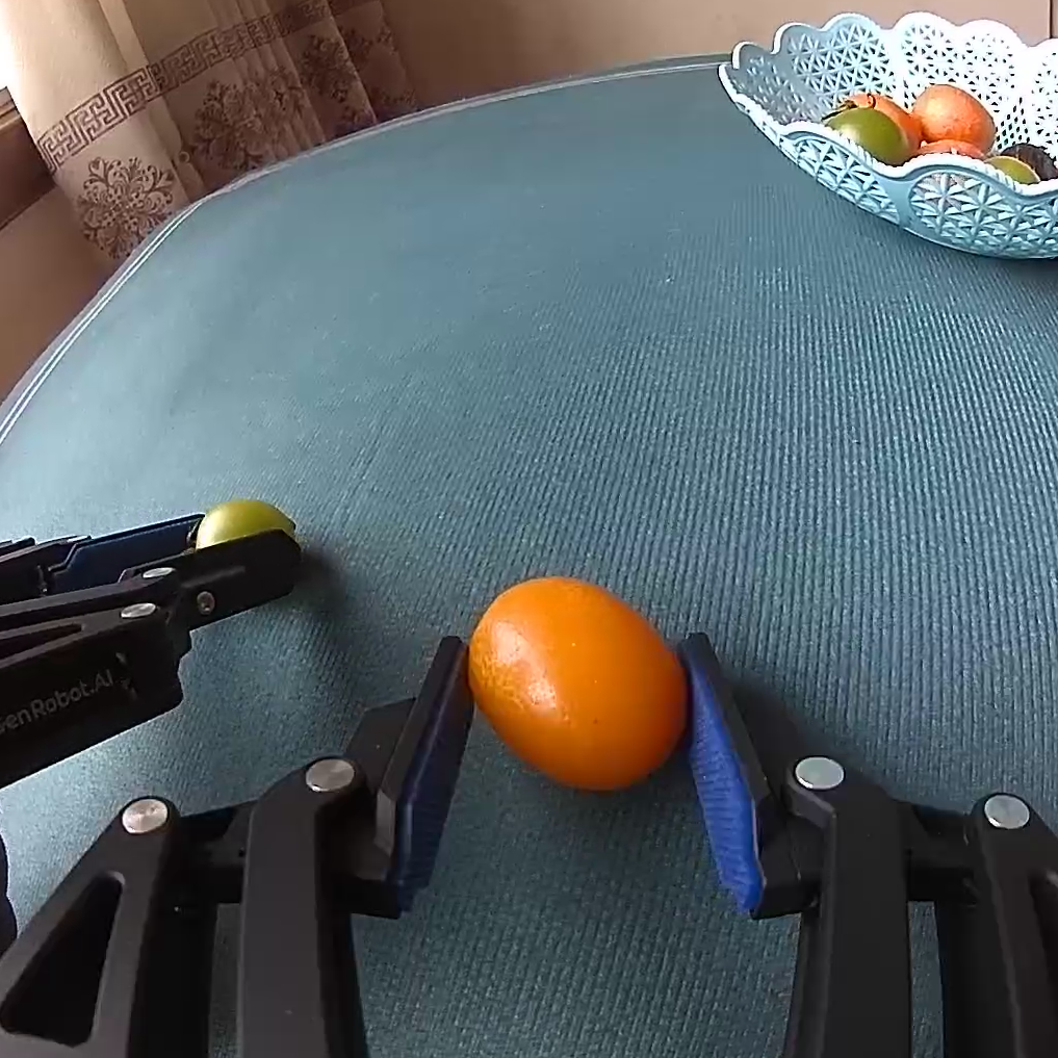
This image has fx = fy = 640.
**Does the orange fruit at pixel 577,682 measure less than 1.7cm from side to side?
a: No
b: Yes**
a: No

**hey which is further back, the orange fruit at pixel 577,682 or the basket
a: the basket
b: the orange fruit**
a: the basket

